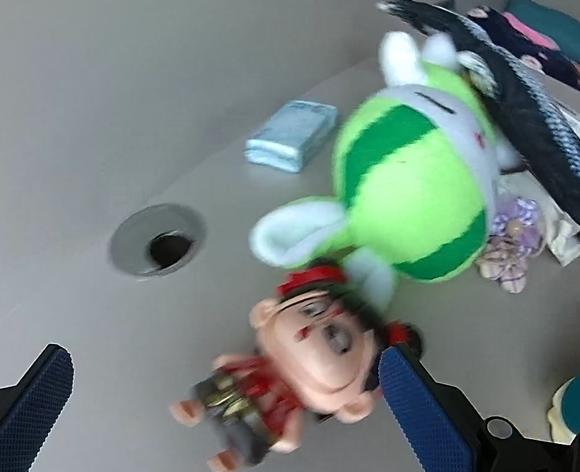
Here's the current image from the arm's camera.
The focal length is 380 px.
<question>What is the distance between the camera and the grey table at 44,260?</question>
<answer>0.206 m</answer>
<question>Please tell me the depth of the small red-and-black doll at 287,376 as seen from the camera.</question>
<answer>0.135 m</answer>
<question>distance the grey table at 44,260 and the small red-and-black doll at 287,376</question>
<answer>0.178 m</answer>
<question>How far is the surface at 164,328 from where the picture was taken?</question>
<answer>0.192 m</answer>
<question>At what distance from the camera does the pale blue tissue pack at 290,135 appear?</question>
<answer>0.271 m</answer>
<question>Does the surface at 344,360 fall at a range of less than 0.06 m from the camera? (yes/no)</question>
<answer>no</answer>
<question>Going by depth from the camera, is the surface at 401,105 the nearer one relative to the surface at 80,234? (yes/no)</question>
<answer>yes</answer>
